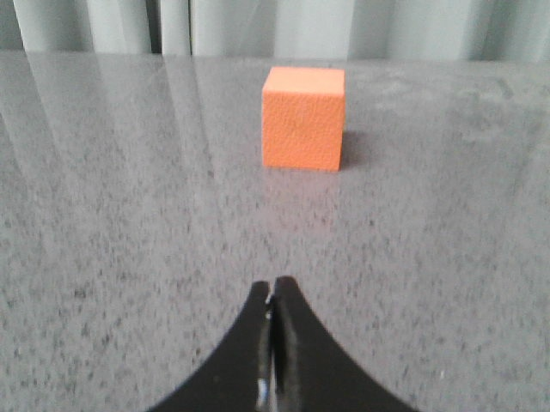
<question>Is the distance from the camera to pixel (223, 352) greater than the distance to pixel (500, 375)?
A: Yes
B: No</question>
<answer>B: No</answer>
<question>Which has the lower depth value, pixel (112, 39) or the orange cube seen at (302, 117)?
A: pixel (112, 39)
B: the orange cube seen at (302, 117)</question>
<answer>B: the orange cube seen at (302, 117)</answer>
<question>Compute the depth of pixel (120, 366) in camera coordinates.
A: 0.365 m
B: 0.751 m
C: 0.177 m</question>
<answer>C: 0.177 m</answer>
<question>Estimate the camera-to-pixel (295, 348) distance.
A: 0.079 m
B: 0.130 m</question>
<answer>A: 0.079 m</answer>
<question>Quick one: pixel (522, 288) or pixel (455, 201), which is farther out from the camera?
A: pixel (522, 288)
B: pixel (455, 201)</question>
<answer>B: pixel (455, 201)</answer>
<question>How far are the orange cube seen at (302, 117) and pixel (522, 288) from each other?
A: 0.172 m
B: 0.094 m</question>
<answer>A: 0.172 m</answer>
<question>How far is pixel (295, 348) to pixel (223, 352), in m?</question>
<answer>0.013 m</answer>
